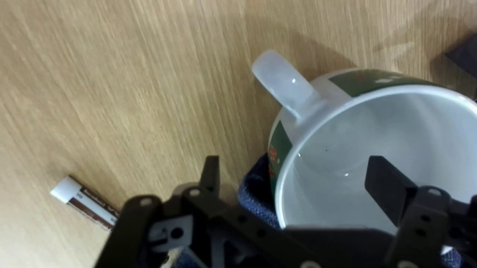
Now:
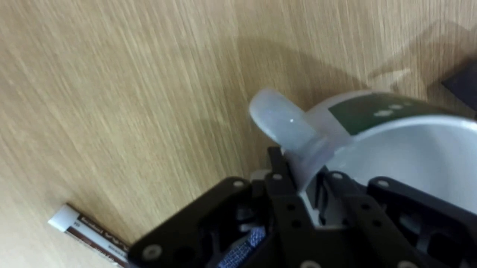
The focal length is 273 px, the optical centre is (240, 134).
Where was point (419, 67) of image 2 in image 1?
[423, 40]
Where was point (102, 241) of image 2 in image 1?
[104, 213]
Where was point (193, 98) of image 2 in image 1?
[199, 67]
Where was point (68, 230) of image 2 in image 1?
[70, 202]
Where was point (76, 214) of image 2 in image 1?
[79, 186]
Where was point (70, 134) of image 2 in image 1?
[74, 103]
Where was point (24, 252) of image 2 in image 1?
[24, 225]
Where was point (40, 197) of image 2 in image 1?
[42, 168]
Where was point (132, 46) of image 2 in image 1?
[139, 12]
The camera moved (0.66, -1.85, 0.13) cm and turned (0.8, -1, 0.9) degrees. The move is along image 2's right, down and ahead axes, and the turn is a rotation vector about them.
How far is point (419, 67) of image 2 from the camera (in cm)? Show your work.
Same point in image 1: (423, 40)
Lens distortion: small
Without the rotation = (423, 40) rotated by (-0.8, 1, -0.9) degrees = (428, 40)
Shift in y = 40 - 67 = -27 px
Pixels from centre = 40 - 134 = -94 px
Depth = (focal length * move down - pixels from centre * move ahead) / shift = (273 * (-1.85) - (-94) * 0.13) / (-27) = (-505.05 - (-12.22)) / (-27) = -492.83 / (-27) = 18.3 cm
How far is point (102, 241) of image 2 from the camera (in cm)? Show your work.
Same point in image 1: (104, 213)
Lens distortion: small
Without the rotation = (104, 213) rotated by (-0.8, 1, -0.9) degrees = (111, 219)
Shift in y = 219 - 241 = -22 px
Pixels from centre = 219 - 134 = 85 px
Depth = (focal length * move down - pixels from centre * move ahead) / shift = (273 * (-1.85) - 85 * 0.13) / (-22) = (-505.05 - 11.05) / (-22) = -516.1 / (-22) = 23.5 cm
